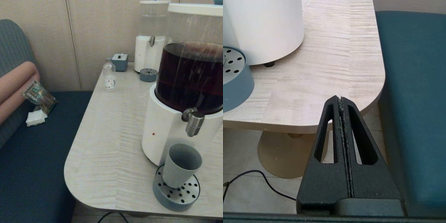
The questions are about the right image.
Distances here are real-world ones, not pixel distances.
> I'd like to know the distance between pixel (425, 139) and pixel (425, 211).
201 mm.
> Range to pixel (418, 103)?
730 mm.
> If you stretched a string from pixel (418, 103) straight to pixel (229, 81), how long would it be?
638 mm.
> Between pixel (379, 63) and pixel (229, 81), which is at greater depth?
Pixel (379, 63).
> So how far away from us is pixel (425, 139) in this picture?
627 mm.
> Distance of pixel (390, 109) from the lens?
789 mm.
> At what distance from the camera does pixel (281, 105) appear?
312 mm.
